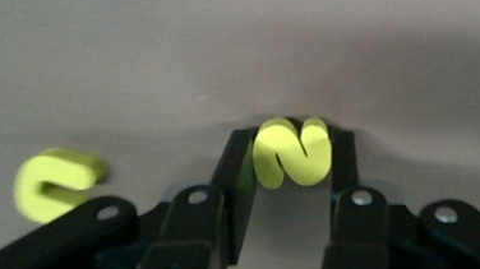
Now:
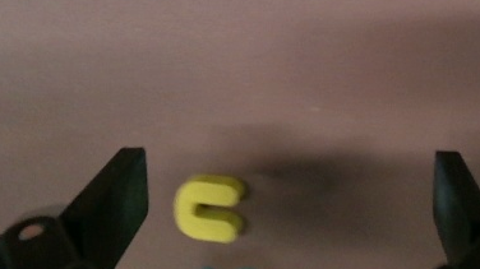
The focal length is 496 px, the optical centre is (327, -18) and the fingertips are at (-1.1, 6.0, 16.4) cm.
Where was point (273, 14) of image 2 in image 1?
out of view
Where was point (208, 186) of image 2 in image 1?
[62, 164]
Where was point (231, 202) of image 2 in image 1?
[85, 185]
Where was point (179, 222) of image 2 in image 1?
[17, 199]
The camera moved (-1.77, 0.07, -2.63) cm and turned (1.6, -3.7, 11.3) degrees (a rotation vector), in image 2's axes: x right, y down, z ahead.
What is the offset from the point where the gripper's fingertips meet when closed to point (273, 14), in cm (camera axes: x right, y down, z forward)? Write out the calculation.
Match in image 1: out of view, so can't triangulate
Depth ≈ 19.2 cm
Right of the camera = (x - centre x) · depth / focal length = (273 - 327) · 19.2 / 496 = -2.1 cm
Down from the camera = (y - centre y) · depth / focal length = (14 - (-18)) · 19.2 / 496 = 1.2 cm
From the fingertips = (right, down, depth) - fingertips = (-2.1, 1.2, 19.2) - (-1.1, 6.0, 16.4) = (-1.0, -4.8, 2.8) cm
If I closed now, would that point be between the fingertips? no
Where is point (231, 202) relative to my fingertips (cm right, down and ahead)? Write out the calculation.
Match in image 1: (85, 185)
Lens distortion: small
With the camera's turn undone = (85, 185) rotated by (-1.6, 3.7, -11.3) degrees = (165, 236)
Parallax in x = 165 - 231 = -66 px
Pixels from centre = 165 - 327 = -162 px
Depth = (focal length · move right - pixels from centre · move ahead) / parallax = (496 · (-1.77) - (-162) · (-2.63)) / (-66) = (-877.92 - 426.06) / (-66) = -1303.98 / (-66) = 19.8 cm
Right of the camera = (x - centre x) · depth / focal length = (231 - 327) · 19.8 / 496 = -3.8 cm
Down from the camera = (y - centre y) · depth / focal length = (202 - (-18)) · 19.8 / 496 = 8.8 cm
From the fingertips = (right, down, depth) - fingertips = (-3.8, 8.8, 19.8) - (-1.1, 6.0, 16.4) = (-2.7, 2.8, 3.4) cm
If I closed now, would that point be between the fingertips? no
